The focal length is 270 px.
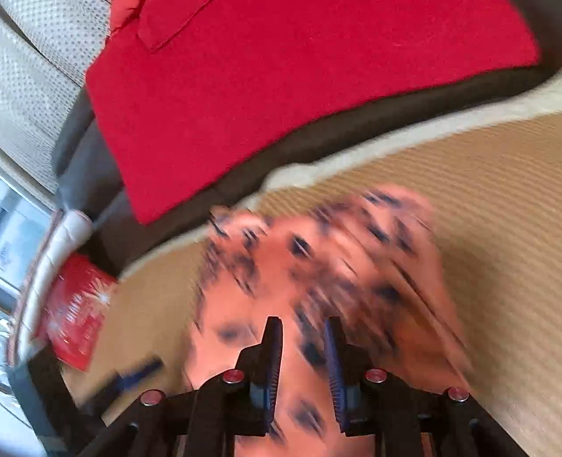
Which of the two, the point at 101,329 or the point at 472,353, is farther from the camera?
the point at 101,329

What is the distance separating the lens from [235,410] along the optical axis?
65mm

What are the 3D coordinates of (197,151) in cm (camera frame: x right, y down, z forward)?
(-15.7, -14.4, 47.7)

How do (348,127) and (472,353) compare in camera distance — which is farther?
(348,127)

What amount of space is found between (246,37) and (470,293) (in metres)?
0.45

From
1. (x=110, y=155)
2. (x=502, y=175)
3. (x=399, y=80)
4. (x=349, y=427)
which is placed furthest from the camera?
(x=110, y=155)

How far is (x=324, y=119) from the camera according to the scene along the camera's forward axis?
1.267 feet

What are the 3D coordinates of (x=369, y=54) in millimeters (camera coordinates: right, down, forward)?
(122, -254, 318)

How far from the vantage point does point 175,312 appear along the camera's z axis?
1.355ft

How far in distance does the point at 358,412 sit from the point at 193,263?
1.426 feet

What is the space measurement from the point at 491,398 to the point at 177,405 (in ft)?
0.54

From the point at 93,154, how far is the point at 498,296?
0.85 m

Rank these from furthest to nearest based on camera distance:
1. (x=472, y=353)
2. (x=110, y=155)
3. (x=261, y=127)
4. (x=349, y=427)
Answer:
(x=110, y=155)
(x=261, y=127)
(x=472, y=353)
(x=349, y=427)

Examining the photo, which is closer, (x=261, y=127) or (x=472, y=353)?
(x=472, y=353)

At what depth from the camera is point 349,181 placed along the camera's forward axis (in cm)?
30.2

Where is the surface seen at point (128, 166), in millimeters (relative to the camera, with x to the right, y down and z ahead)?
(-359, -150, 552)

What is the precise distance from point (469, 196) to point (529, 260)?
0.08 metres

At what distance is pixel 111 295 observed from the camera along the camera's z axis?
2.206 feet

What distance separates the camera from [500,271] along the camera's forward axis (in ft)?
0.46

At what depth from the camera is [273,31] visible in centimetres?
34.2

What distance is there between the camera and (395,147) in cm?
29.0

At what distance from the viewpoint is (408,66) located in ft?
1.01

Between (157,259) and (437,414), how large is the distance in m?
0.61
